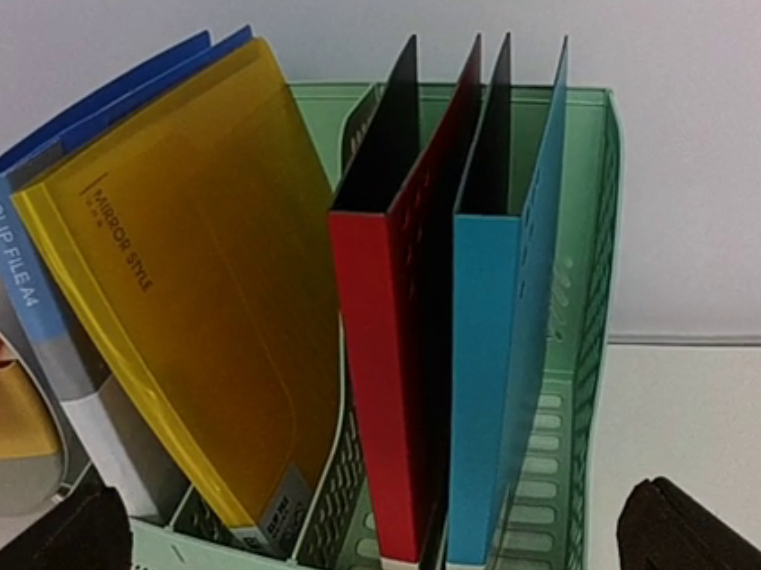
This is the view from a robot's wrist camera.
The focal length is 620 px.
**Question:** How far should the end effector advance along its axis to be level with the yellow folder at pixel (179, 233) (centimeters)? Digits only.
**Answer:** 20.8

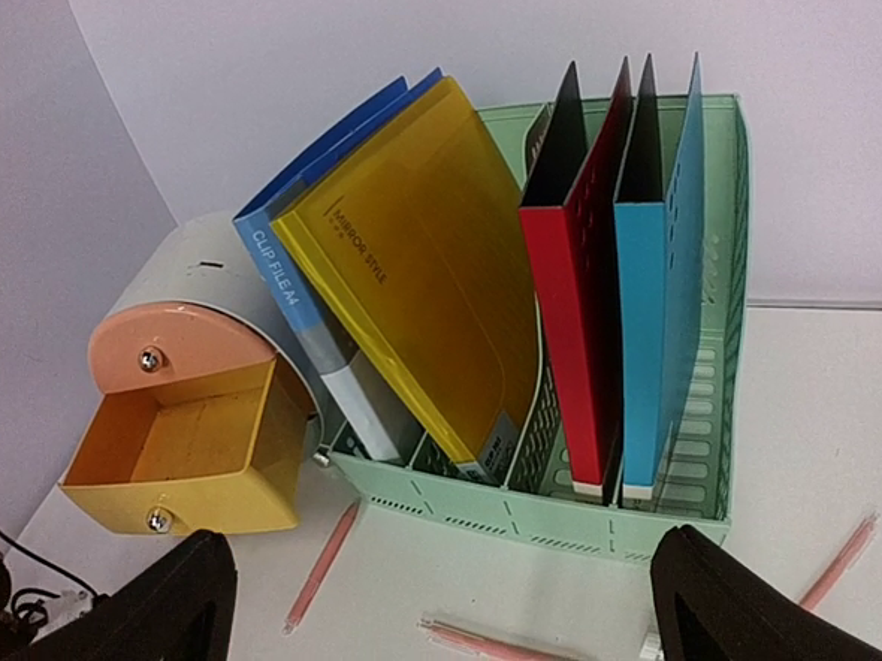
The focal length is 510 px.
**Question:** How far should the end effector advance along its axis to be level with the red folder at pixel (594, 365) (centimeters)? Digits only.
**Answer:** 15.3

